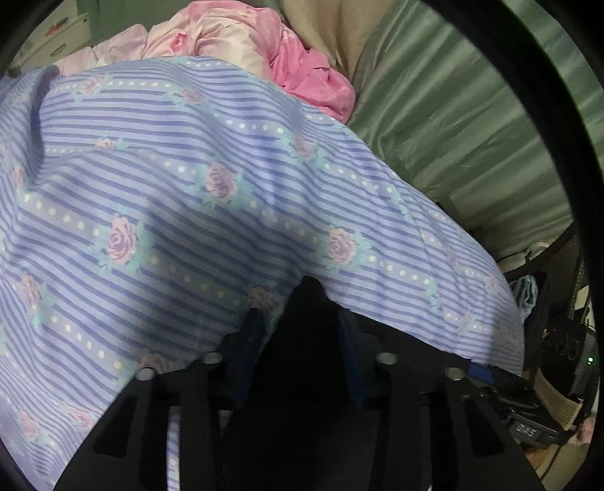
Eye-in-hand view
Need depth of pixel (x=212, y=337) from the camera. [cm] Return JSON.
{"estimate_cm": 10.0}
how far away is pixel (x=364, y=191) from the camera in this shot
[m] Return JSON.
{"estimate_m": 0.152}
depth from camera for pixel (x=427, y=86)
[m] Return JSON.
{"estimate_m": 0.479}
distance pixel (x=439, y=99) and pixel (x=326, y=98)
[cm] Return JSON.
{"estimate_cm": 37.8}
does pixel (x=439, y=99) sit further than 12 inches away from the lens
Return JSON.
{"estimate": true}
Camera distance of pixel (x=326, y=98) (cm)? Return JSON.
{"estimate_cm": 49.0}
